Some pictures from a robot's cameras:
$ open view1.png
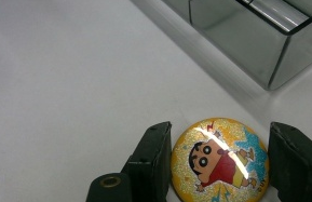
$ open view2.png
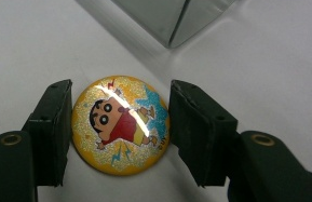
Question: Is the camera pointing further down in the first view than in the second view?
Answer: No.

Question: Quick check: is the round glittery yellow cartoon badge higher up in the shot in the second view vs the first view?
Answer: Yes.

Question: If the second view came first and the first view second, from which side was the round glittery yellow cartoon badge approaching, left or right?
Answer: Left.

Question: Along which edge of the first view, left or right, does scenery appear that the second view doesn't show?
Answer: Left.

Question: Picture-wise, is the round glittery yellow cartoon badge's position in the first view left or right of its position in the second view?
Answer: Right.

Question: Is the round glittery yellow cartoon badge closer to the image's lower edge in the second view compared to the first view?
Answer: No.

